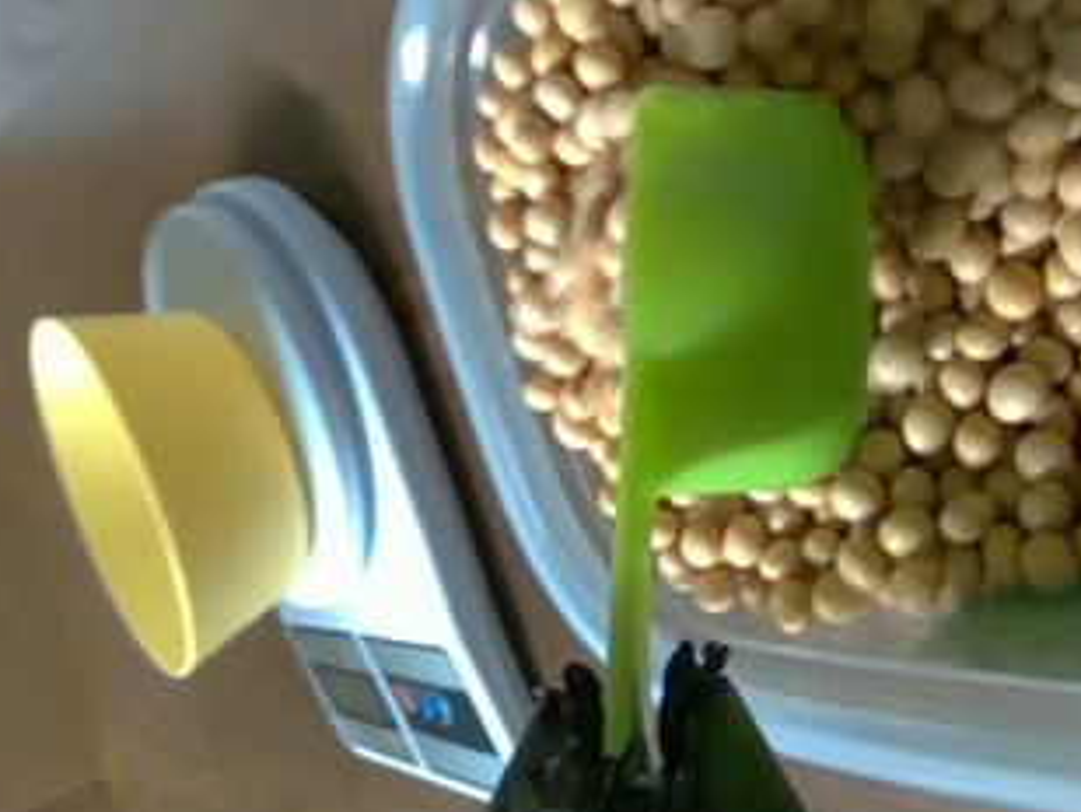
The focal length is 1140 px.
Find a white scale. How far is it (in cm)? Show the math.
Location: (386, 614)
Opposite edges: (217, 187), (468, 791)
Span in the image = sqrt((468 - 217)**2 + (791 - 187)**2) = 654 px
Physical span ~ 21.2 cm
Distance = focal length * physical span / span in the image = 1140 * 21.2 / 654 = 37.0 cm
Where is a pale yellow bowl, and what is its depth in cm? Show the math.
Location: (162, 414)
Opposite edges: (125, 317), (236, 630)
Span in the image = sqrt((236 - 125)**2 + (630 - 317)**2) = 332 px
Physical span ~ 9.8 cm
Distance = focal length * physical span / span in the image = 1140 * 9.8 / 332 = 33.7 cm
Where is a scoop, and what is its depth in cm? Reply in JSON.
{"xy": [750, 183], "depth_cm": 10.8}
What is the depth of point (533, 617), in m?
0.337
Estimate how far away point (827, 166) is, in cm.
11.1
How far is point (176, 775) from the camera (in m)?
0.830
